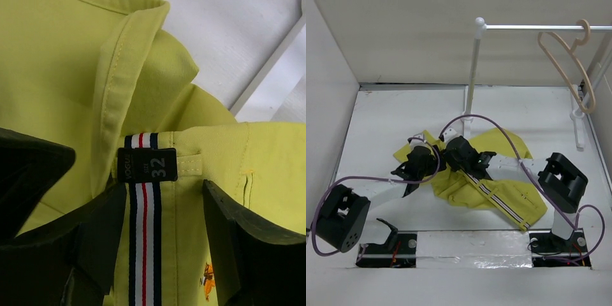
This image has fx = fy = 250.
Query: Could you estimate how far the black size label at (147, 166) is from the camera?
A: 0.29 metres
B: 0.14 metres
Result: B
